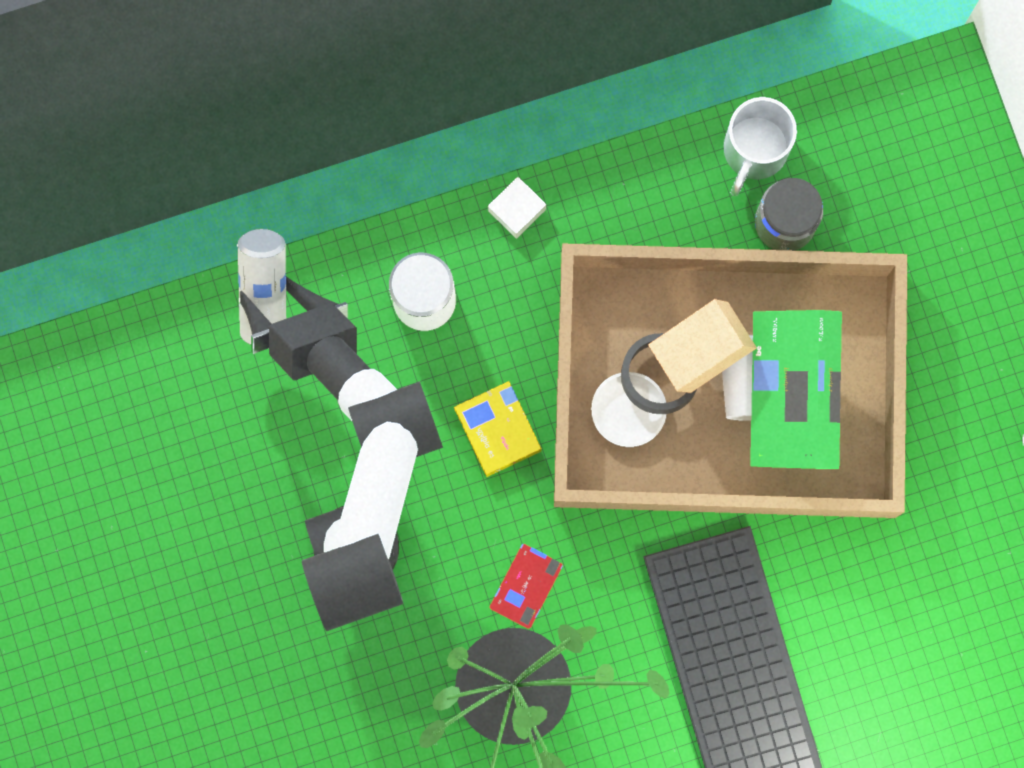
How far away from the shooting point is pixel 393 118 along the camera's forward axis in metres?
3.708

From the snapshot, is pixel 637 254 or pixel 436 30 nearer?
pixel 637 254

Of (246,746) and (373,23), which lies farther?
(373,23)

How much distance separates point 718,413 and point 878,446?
19.2 cm

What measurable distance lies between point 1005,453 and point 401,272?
74.1 cm

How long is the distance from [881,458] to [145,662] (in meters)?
0.893

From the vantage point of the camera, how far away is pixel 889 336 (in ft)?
9.788

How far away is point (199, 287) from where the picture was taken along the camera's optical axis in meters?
3.028

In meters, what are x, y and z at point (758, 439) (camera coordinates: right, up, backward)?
(0.283, -0.064, -2.921)

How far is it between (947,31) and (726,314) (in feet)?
1.568

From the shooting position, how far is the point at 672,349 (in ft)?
9.525

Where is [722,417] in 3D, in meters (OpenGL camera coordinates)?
(0.248, -0.039, -2.999)

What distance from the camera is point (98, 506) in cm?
299.1

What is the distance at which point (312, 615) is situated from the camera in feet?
9.751

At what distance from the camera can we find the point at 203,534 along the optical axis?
9.797 feet

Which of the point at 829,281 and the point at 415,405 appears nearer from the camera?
the point at 415,405

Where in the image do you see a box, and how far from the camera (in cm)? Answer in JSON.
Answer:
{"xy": [796, 389], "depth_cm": 288.1}

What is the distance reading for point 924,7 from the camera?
3890 mm
